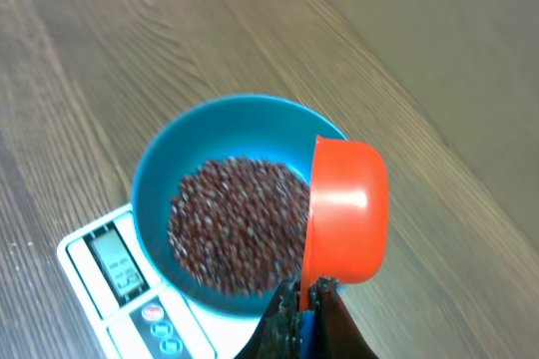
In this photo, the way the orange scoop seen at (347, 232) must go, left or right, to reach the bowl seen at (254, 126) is left.
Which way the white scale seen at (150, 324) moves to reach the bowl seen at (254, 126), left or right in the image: right.
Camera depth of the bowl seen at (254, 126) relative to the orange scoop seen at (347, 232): farther.
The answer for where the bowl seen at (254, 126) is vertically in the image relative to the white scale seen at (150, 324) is up.
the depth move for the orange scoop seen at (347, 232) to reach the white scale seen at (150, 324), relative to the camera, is farther
